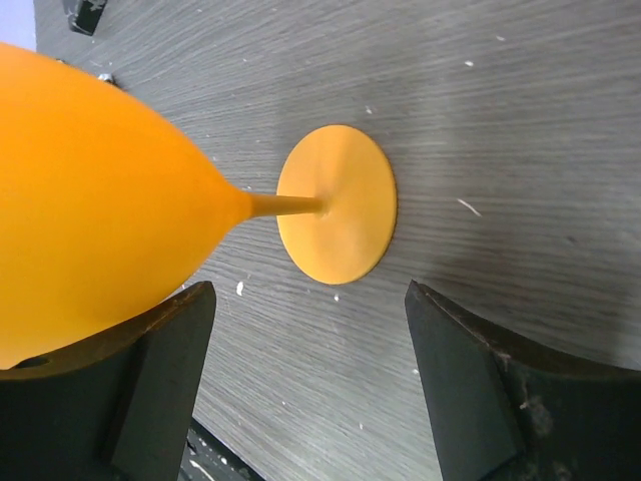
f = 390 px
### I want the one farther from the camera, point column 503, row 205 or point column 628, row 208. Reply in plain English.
Of point column 503, row 205 and point column 628, row 208, the camera is farther from point column 503, row 205.

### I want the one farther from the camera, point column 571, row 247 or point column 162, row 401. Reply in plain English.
Of point column 571, row 247 and point column 162, row 401, the camera is farther from point column 571, row 247.

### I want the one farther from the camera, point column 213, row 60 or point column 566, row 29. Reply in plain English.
Of point column 213, row 60 and point column 566, row 29, the camera is farther from point column 213, row 60.

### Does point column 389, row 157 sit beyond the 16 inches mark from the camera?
no

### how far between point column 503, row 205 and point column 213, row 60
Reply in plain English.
Point column 503, row 205 and point column 213, row 60 sit about 7.9 inches from each other.

